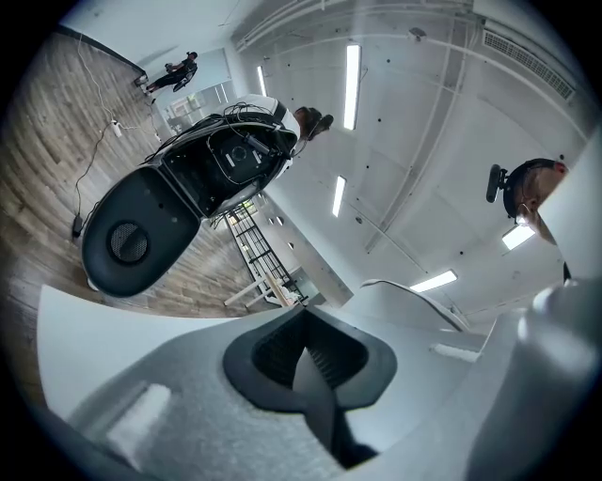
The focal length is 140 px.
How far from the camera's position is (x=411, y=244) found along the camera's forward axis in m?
2.677

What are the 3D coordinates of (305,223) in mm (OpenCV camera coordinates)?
(100, -512, 5172)

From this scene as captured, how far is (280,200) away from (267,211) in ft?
3.013

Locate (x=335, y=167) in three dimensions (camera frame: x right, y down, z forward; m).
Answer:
(0.919, -1.950, 3.693)

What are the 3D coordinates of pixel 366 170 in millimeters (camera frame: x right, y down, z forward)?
(1435, -1500, 2864)

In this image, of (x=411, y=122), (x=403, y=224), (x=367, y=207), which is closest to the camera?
(x=411, y=122)

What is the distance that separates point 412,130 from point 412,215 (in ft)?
5.066

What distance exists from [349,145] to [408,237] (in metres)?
2.456

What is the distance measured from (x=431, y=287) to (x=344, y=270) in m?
2.560

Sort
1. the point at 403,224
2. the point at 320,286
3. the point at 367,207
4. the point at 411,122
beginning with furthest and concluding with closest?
the point at 320,286 > the point at 367,207 > the point at 403,224 > the point at 411,122

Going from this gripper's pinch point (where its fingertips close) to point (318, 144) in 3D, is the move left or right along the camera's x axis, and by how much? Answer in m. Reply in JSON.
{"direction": "right", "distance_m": 0.455}

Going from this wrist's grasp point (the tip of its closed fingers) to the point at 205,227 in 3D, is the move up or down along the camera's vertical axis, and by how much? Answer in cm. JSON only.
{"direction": "up", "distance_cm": 25.0}

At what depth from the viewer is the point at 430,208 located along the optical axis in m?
1.934

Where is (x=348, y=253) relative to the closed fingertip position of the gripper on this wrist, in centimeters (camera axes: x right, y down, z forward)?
(154.1, 49.5, 452.1)

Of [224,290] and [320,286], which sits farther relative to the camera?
[320,286]

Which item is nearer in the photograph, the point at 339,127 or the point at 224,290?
the point at 224,290

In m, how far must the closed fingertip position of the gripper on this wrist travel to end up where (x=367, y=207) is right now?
3.828

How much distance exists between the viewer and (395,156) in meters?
2.087

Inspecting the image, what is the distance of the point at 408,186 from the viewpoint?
79.09 inches

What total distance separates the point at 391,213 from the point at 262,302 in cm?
376.1

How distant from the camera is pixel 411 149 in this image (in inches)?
69.22

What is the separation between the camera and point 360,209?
3721 millimetres

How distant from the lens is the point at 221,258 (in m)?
2.637

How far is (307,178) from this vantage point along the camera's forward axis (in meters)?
5.323

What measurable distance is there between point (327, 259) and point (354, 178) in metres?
2.525

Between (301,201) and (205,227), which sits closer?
(205,227)

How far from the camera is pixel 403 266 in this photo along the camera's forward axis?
10.420ft
